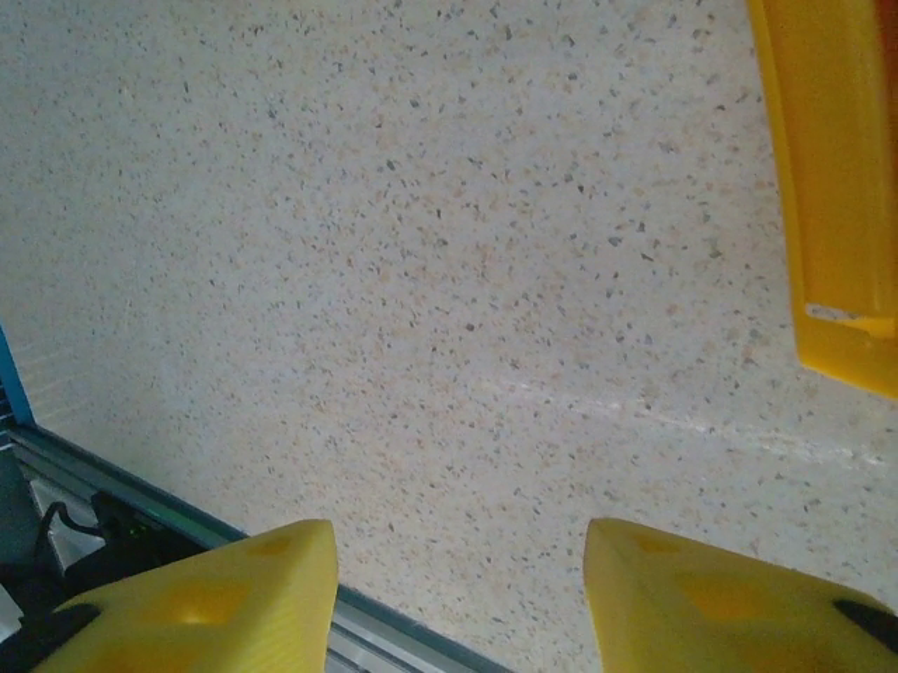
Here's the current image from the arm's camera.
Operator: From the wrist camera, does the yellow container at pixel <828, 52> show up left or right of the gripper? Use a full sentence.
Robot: Aligning the TCP with the yellow container at pixel <828, 52> requires a shift to the right.
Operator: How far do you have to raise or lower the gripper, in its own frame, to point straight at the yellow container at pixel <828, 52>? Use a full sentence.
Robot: In tool coordinates, the vertical delta from the gripper's pointing axis to the yellow container at pixel <828, 52> is 7.6 cm up.
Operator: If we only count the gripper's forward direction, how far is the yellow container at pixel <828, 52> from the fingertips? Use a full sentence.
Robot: In the gripper's forward direction, the gap from the tips to the yellow container at pixel <828, 52> measures 5.4 cm.
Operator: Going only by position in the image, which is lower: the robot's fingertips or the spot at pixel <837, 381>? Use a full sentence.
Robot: In the image, the robot's fingertips appear lower than the spot at pixel <837, 381>.
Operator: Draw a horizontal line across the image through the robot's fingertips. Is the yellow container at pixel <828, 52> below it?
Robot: No.
